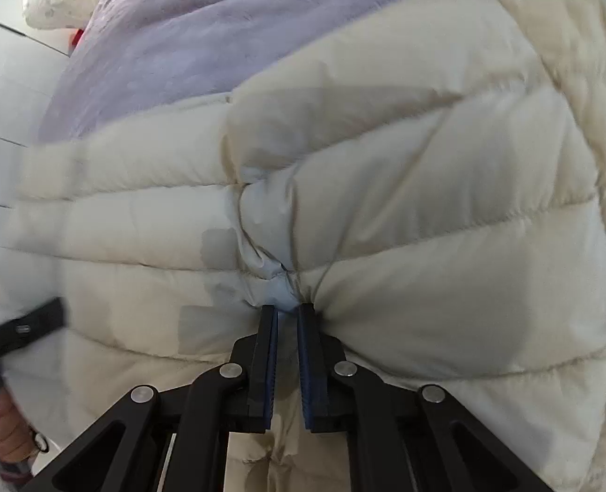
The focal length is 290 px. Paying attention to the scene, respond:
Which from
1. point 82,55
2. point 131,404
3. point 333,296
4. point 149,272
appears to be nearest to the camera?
point 131,404

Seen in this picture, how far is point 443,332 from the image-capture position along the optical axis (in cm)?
9.0

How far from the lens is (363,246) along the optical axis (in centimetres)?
10.8

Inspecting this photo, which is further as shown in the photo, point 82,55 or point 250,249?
point 82,55

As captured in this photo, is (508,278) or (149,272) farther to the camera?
(149,272)

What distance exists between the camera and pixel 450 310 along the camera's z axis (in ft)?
0.292

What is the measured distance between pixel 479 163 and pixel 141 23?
1.631 ft

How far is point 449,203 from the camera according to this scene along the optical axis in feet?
0.300

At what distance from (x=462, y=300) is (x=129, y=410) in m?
0.109

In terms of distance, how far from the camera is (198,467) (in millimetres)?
45

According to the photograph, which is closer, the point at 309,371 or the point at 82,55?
the point at 309,371

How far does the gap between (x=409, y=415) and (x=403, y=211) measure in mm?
68

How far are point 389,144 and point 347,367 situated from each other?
0.266 feet

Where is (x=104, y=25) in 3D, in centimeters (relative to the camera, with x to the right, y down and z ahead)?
(-58.4, -66.6, 51.5)

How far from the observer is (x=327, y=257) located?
0.378 ft

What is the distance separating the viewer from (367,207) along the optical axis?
10.5cm

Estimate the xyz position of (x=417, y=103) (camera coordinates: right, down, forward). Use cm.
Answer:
(4.6, -5.5, 9.7)

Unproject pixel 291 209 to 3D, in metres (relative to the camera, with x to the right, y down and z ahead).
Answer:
(-0.005, -0.015, 0.116)

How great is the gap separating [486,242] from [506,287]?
0.68 inches

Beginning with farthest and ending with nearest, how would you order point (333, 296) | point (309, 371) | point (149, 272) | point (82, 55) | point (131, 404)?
point (82, 55)
point (149, 272)
point (333, 296)
point (309, 371)
point (131, 404)

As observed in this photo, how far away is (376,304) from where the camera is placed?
0.339ft

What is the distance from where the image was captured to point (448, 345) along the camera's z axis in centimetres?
8.9

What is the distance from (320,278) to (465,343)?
6.3cm
